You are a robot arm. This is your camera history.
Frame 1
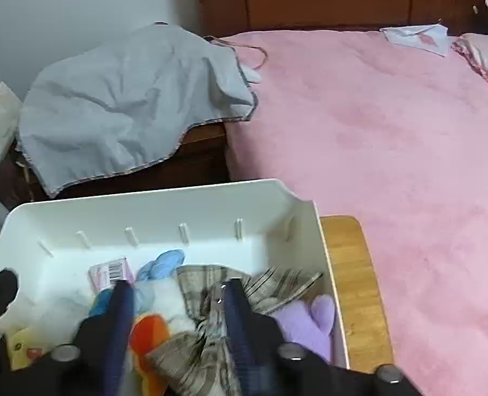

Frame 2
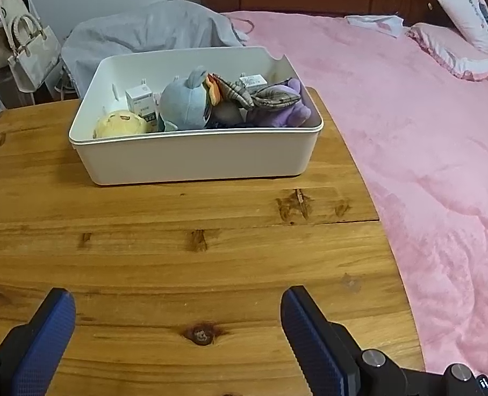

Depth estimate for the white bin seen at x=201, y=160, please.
15.8 in

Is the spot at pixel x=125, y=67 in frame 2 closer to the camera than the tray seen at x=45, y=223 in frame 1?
no

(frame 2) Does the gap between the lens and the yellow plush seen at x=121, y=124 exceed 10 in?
yes

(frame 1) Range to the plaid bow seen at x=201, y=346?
8.2 in

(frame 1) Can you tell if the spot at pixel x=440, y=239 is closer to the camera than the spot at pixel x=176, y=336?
no

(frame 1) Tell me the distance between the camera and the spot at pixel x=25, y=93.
37.5 in

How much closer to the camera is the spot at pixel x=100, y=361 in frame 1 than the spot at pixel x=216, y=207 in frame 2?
13.3 in

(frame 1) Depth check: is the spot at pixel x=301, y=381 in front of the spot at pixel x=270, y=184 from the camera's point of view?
yes

